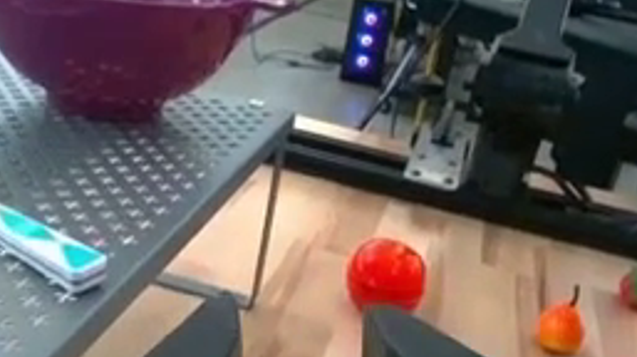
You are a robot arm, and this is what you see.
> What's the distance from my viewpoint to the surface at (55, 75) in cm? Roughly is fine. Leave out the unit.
40
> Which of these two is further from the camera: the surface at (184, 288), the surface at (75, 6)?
surface at (184, 288)
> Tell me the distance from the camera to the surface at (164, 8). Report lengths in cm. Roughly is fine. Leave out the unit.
38
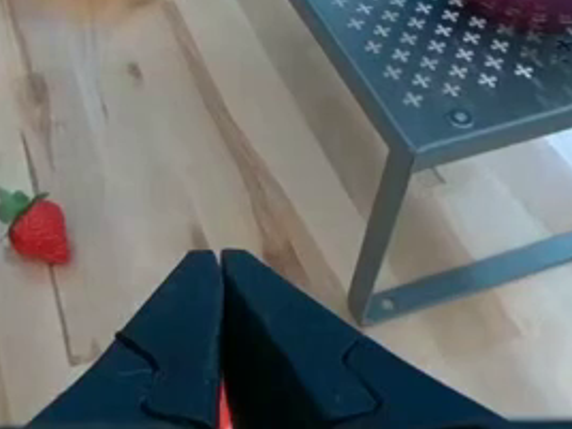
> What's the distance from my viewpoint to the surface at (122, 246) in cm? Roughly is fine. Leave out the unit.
38
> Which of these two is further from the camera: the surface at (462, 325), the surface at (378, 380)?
surface at (462, 325)
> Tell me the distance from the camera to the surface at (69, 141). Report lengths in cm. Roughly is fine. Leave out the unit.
42
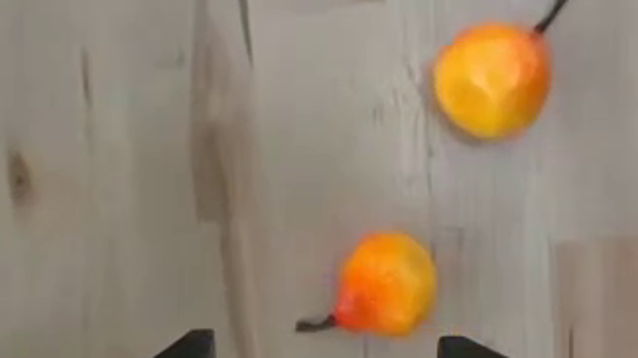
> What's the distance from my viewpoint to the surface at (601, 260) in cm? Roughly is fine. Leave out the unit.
20
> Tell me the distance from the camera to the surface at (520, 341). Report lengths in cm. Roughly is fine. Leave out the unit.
20
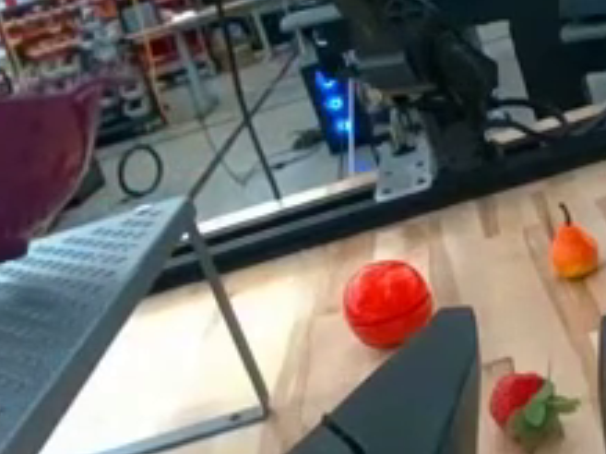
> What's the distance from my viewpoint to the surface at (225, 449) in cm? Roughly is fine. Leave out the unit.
54
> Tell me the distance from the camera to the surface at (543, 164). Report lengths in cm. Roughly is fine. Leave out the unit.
77
